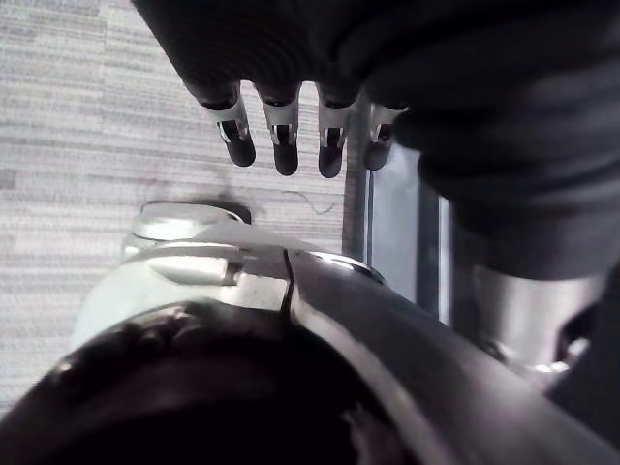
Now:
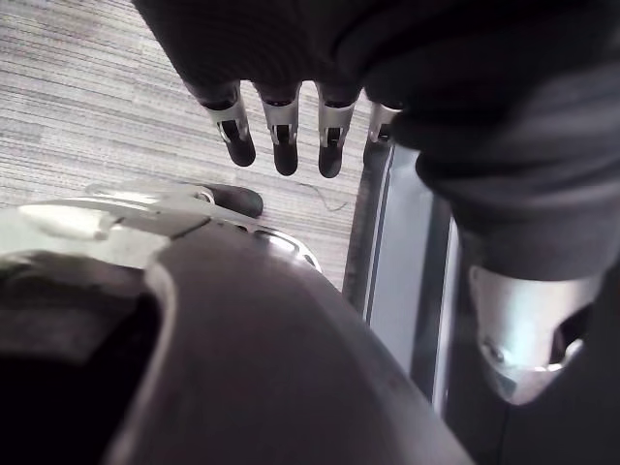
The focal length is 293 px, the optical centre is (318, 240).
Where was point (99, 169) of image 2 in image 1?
[79, 205]
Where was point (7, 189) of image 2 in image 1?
out of view
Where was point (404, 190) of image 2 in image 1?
[389, 186]
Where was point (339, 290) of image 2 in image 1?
hidden
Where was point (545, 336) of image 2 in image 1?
moved
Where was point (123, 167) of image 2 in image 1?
[103, 200]
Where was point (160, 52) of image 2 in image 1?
[123, 77]
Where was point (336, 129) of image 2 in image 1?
on the gripper
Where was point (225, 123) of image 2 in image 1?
on the gripper
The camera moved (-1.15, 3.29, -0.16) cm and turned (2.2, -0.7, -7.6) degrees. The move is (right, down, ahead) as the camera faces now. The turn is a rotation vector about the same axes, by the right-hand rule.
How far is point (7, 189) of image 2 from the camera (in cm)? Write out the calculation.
In image 1: out of view, so can't triangulate
Depth by eye ≈ 48.3 cm
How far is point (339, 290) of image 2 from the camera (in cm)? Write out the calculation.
In image 1: hidden, so can't triangulate
Depth by eye ≈ 63.8 cm
